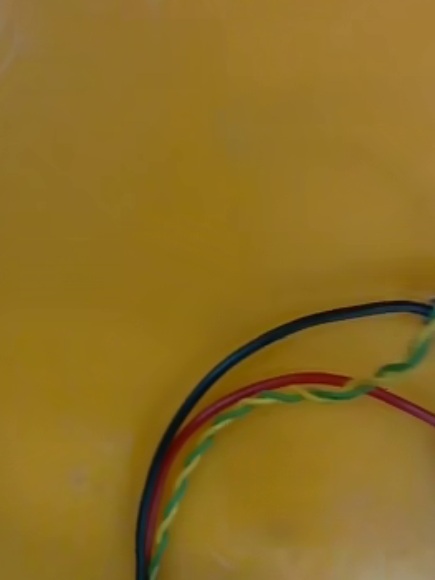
Find the depth of the spot at (247, 146). Roughly is fine. Reply in plain English. It's 10 centimeters away.
i need the depth for the spot at (280, 448)
Roughly is fine. Reply in plain English. Around 11 centimeters.
The spot at (68, 230) is how far from the camera? Roughly is fine. Reply in plain English. I'd say 11 centimeters.
need distance the spot at (275, 172) to the spot at (17, 306)
Roughly is fine. Reply in plain English. That's roughly 5 centimeters.
depth from camera for the spot at (210, 73)
Roughly is fine. Reply in plain English. About 10 centimeters from the camera.
Give me the direct distance from the spot at (68, 230) to the spot at (247, 146). Roughly is fine. Reply in plain English. Close to 3 centimeters.
Depth estimate for the spot at (275, 172), please. Roughly is fine. Reply in plain English. I'd say 10 centimeters.
